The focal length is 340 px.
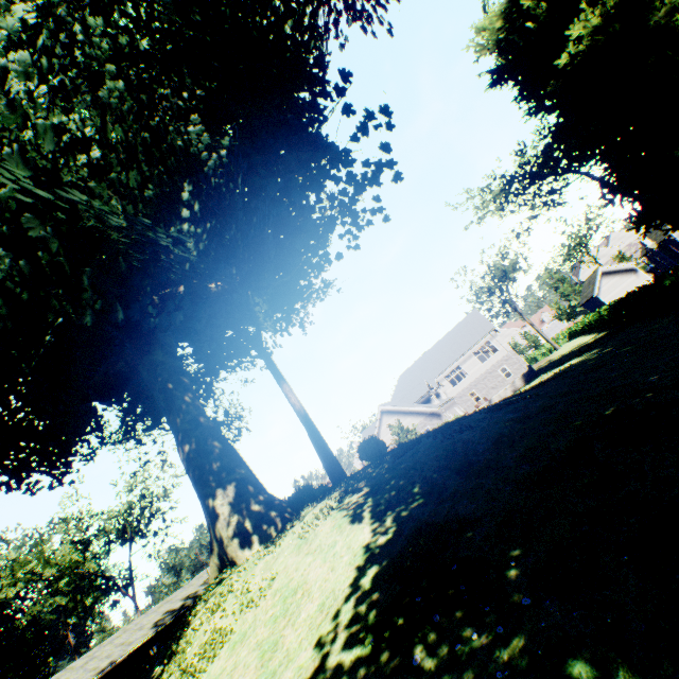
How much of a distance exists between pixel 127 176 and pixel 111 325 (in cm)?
648

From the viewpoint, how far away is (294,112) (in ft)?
40.1

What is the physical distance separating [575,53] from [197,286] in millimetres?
25686

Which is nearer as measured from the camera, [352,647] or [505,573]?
[505,573]

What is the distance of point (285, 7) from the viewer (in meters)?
11.8

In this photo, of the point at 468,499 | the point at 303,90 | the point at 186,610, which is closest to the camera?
the point at 468,499

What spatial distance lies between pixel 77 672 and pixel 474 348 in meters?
51.6

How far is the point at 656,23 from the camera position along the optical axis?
57.8 ft

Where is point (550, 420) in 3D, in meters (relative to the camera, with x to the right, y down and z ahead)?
(5.31, 2.05, 8.55)

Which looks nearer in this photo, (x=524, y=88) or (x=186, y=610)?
(x=524, y=88)

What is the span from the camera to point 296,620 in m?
6.75

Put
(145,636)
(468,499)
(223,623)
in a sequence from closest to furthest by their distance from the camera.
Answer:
(468,499) < (223,623) < (145,636)

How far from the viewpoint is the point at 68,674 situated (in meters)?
29.3

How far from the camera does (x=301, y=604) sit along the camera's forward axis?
284 inches

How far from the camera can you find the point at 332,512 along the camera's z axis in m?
10.7

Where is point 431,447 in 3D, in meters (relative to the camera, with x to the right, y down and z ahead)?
(2.91, 3.41, 10.75)

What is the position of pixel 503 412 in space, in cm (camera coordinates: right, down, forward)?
(546, 242, 1131)

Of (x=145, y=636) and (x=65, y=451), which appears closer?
(x=65, y=451)

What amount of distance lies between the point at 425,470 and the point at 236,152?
1166 cm

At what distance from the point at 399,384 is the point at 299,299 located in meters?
37.9

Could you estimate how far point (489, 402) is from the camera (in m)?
35.2

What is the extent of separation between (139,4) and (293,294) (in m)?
11.5

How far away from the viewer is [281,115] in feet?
41.0
